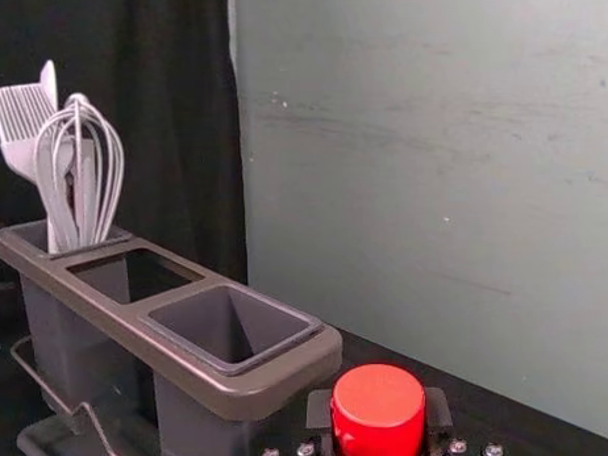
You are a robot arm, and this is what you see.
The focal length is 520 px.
Operator: Estimate how far from the lens the spot at column 216, row 71 is.
Robot: Approximately 36.4 inches.
Operator: So how far away from us is the spot at column 525, row 313 in this picture?
Robot: Approximately 28.1 inches.
Operator: What's the length of the vector from the spot at column 216, row 71 to the spot at column 177, row 364?
Robot: Approximately 31.7 inches.
